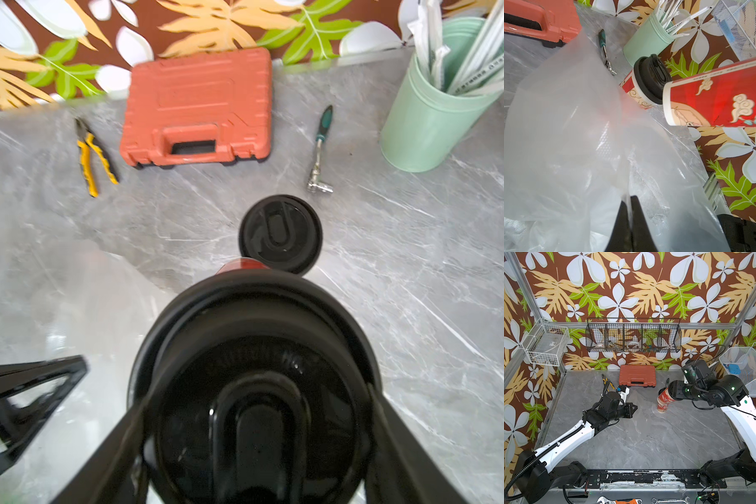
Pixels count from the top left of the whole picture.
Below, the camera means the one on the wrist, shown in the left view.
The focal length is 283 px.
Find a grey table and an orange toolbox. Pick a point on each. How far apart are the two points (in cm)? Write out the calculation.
Grey table: at (454, 283), depth ≈ 41.3 cm
Orange toolbox: at (197, 109), depth ≈ 49.0 cm
Difference across the image ≈ 47.6 cm
Depth difference = 49.0 - 41.3 = 7.7 cm
Distance = √(difference across the image² + depth difference²) = √(47.6² + 7.7²) = 48.2 cm
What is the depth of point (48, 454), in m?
0.462
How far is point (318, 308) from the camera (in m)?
0.094
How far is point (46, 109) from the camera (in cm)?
63.0
